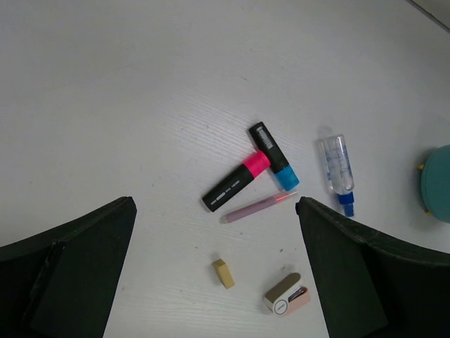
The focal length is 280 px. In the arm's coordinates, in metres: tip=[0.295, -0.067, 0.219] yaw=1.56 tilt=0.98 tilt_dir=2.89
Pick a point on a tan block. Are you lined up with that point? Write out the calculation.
Tan block: at (223, 273)
Spot straight below the gripper: (164, 194)
Error right in the image ≈ 0.072 m
Error up in the image ≈ -0.102 m
Image right, in the arm's axes = (cos(yaw), sin(yaw)) = (cos(1.56), sin(1.56)) = (0.011, 1.000)
Image up, in the arm's axes = (-sin(yaw), cos(yaw)) = (-1.000, 0.011)
Move = error right × image right + error up × image up = 0.072 × (0.011, 1.000) + (-0.102) × (-1.000, 0.011) = (0.103, 0.071) m
Target = tip + move = (0.295, -0.067) + (0.103, 0.071) = (0.398, 0.004) m
Length of the move = √(0.103² + 0.071²) = 0.125 m
Lined up (within 0.02 m)? 0.125 ≥ 0.02, so no
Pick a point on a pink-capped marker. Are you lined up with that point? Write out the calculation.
Pink-capped marker: at (235, 184)
Spot straight below the gripper: (164, 194)
Error right in the image ≈ 0.091 m
Error up in the image ≈ 0.011 m
Image right, in the arm's axes = (cos(yaw), sin(yaw)) = (cos(1.56), sin(1.56)) = (0.011, 1.000)
Image up, in the arm's axes = (-sin(yaw), cos(yaw)) = (-1.000, 0.011)
Move = error right × image right + error up × image up = 0.091 × (0.011, 1.000) + 0.011 × (-1.000, 0.011) = (-0.010, 0.091) m
Target = tip + move = (0.295, -0.067) + (-0.010, 0.091) = (0.285, 0.024) m
Length of the move = √((-0.010)² + 0.091²) = 0.092 m
Lined up (within 0.02 m)? 0.092 ≥ 0.02, so no
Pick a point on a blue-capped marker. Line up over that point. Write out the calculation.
Blue-capped marker: at (273, 155)
Spot straight below the gripper: (164, 194)
Error right in the image ≈ 0.147 m
Error up in the image ≈ 0.052 m
Image right, in the arm's axes = (cos(yaw), sin(yaw)) = (cos(1.56), sin(1.56)) = (0.011, 1.000)
Image up, in the arm's axes = (-sin(yaw), cos(yaw)) = (-1.000, 0.011)
Move = error right × image right + error up × image up = 0.147 × (0.011, 1.000) + 0.052 × (-1.000, 0.011) = (-0.050, 0.148) m
Target = tip + move = (0.295, -0.067) + (-0.050, 0.148) = (0.245, 0.081) m
Length of the move = √((-0.050)² + 0.148²) = 0.156 m
Already lined up (within 0.02 m)? 0.156 ≥ 0.02, so no
